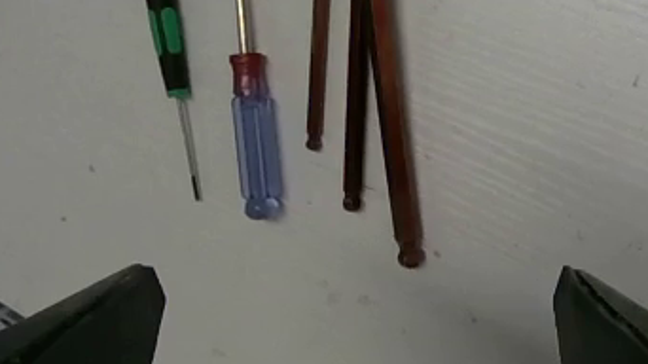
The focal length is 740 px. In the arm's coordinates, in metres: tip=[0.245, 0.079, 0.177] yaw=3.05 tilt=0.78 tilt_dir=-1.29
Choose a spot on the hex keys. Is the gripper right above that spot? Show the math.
Hex keys: pixel (360, 19)
Where the gripper would land: (509, 176)
Offset right in the picture: about -0.063 m
Offset up in the picture: about 0.063 m
Picture right, in the arm's axes = (cos(yaw), sin(yaw)) = (cos(3.05), sin(3.05)) = (-0.996, 0.091)
Picture up, in the arm's axes = (-sin(yaw), cos(yaw)) = (-0.091, -0.996)
Move = offset right * picture right + offset up * picture up = -0.063 * (-0.996, 0.091) + 0.063 * (-0.091, -0.996) = (0.057, -0.068) m
New position = tip + move = (0.245, 0.079) + (0.057, -0.068) = (0.302, 0.011) m
Length of the move = sqrt(0.057^2 + (-0.068)^2) = 0.089 m
Lined up (within 0.02 m)? 0.089 >= 0.02, so no
